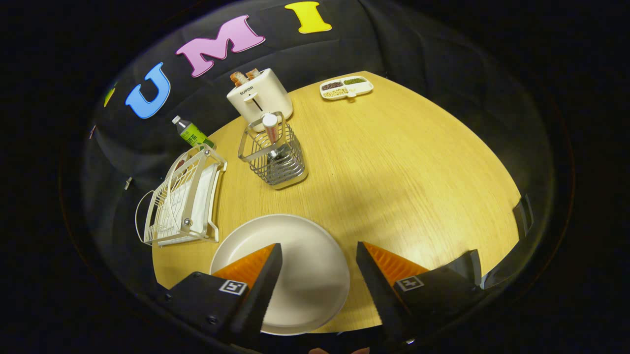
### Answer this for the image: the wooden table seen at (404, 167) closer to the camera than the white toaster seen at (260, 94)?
Yep.

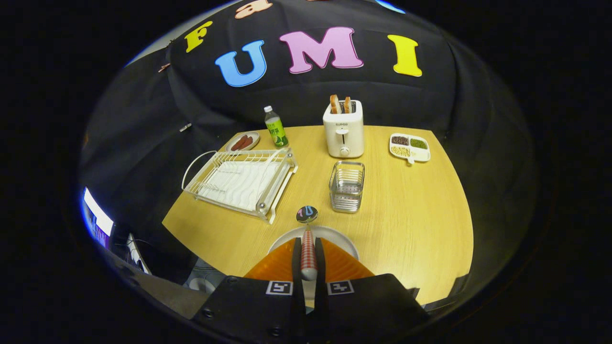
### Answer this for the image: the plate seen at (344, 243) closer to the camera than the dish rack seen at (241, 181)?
Yep.

